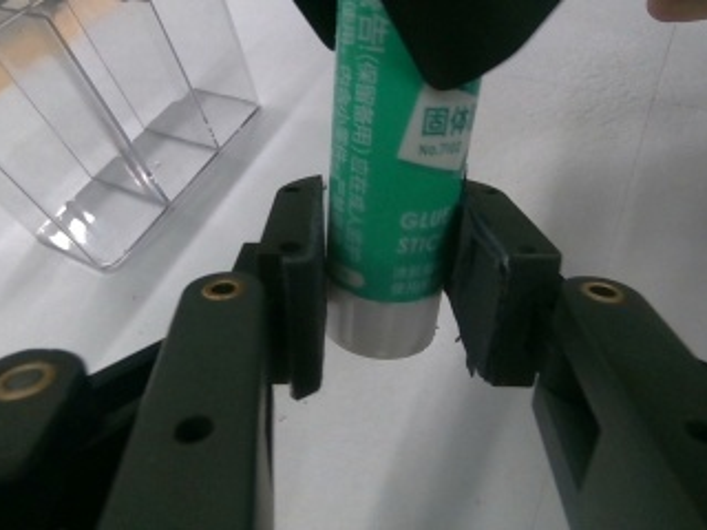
Query: Not the pixel distance, the real one: how far is the glue stick at (394,166) from the point at (144,155)?
A: 252 millimeters B: 159 millimeters
Result: B
Query: Less than 56 millimeters between the lens and the glue stick at (394,166)?
A: No B: Yes
Result: A
Query: Looking from the camera, how much further away is the point at (454,383) than the point at (462,206)?
A: 140 millimeters B: 64 millimeters
Result: B
Query: Quick one: the point at (144,155) nearer the lens than the point at (3,224)?
A: Yes B: No
Result: A
Query: How far does the camera sit from the point at (1,213)?
A: 128 millimeters B: 251 millimeters C: 66 millimeters D: 34 millimeters
Result: B
Query: Say the depth of the point at (657,135).
A: 371 millimeters B: 220 millimeters
Result: B
Query: Say the depth of the point at (579,146).
A: 105 millimeters B: 471 millimeters C: 222 millimeters D: 1000 millimeters
Result: C
